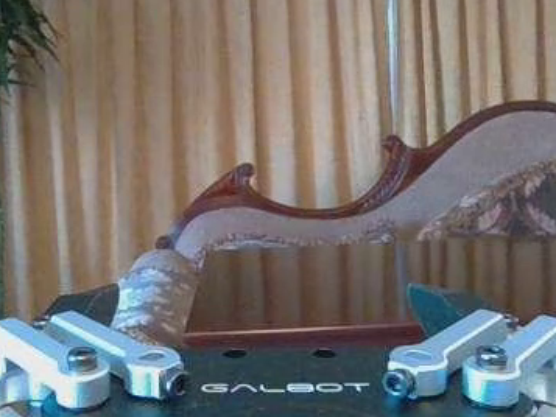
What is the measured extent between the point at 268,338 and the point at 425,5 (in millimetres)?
2450

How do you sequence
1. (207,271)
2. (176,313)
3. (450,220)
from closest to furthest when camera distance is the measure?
(207,271)
(176,313)
(450,220)

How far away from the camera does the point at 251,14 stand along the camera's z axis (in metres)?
2.724

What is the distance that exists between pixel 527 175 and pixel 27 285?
2141 mm

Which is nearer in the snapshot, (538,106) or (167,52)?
(538,106)

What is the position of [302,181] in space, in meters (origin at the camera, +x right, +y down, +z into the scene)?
(0.111, -0.129, 2.841)

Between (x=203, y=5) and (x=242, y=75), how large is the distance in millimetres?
364

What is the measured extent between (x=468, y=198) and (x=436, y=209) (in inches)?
5.11

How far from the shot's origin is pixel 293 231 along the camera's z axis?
2249 mm

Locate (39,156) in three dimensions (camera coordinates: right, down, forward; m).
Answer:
(-1.086, -0.236, 2.714)

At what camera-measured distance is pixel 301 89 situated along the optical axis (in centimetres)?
278.4

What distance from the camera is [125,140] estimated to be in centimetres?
274.9

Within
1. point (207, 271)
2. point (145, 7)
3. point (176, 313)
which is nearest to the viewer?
point (207, 271)

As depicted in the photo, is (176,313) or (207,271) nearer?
(207,271)

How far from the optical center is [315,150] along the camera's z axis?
282.9 centimetres

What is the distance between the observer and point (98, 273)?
9.158ft

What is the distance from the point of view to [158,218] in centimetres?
280.2

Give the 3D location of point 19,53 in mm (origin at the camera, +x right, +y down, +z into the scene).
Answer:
(-1149, -687, 2601)

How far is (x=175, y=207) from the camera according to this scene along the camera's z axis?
2.772 meters

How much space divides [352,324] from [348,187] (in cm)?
217.1

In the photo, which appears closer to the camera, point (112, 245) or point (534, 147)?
point (534, 147)

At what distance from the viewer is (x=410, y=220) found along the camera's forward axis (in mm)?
2270

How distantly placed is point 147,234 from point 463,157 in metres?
1.411
